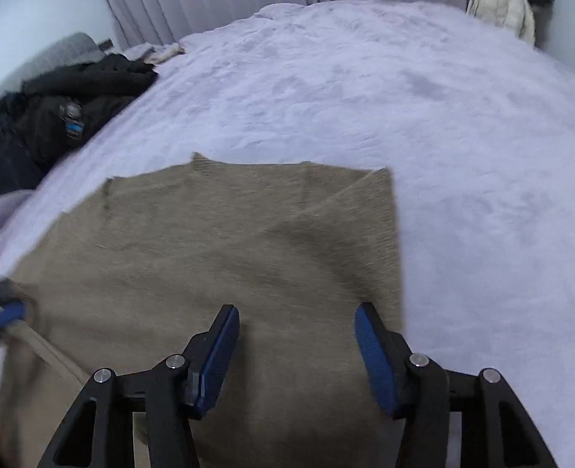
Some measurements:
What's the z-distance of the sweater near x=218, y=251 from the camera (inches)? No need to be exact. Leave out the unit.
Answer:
6
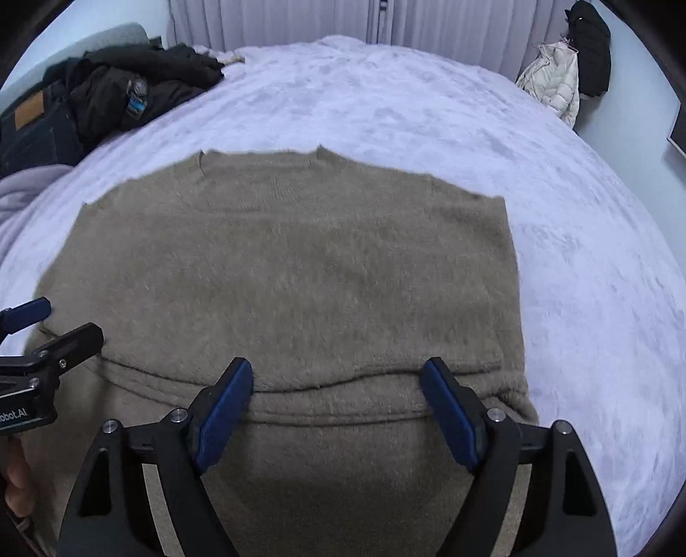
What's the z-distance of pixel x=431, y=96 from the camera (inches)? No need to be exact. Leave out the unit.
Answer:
14
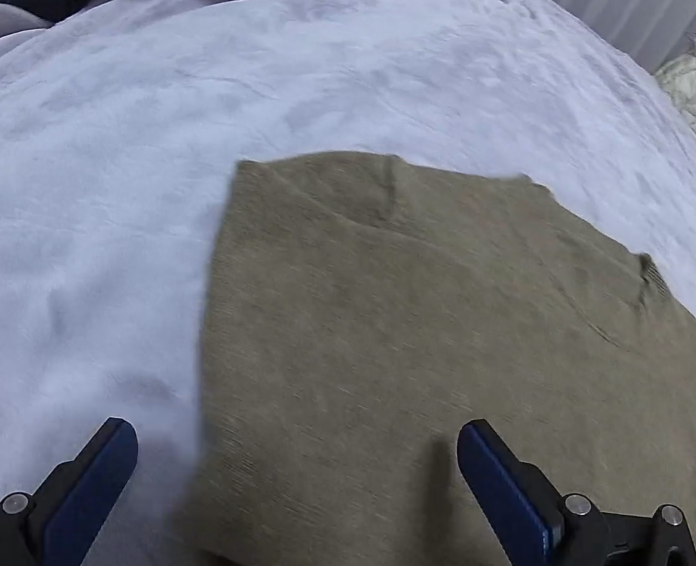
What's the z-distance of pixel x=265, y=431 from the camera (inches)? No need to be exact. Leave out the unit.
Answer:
4
